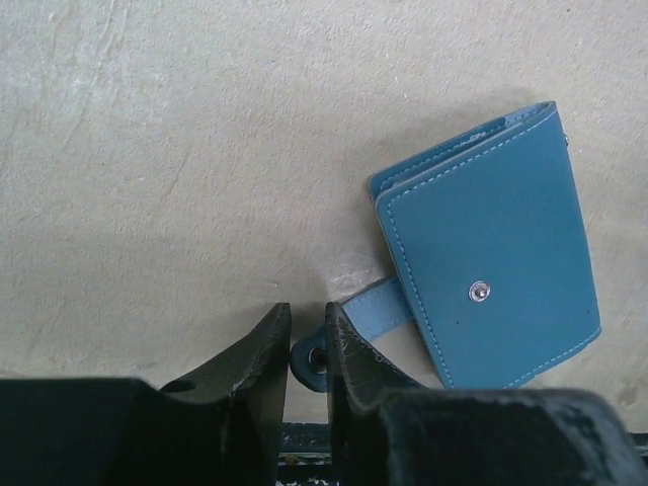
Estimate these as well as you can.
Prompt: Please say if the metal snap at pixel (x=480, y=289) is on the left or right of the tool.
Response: For the metal snap at pixel (x=480, y=289), it's right.

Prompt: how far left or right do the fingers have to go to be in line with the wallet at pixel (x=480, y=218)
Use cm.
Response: 6.1 centimeters to the right, roughly.

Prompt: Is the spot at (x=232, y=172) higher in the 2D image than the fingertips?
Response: Yes.

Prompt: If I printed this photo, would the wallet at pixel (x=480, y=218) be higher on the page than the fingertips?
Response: Yes.

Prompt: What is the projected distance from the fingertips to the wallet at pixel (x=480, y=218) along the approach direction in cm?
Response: Roughly 1.7 centimeters.

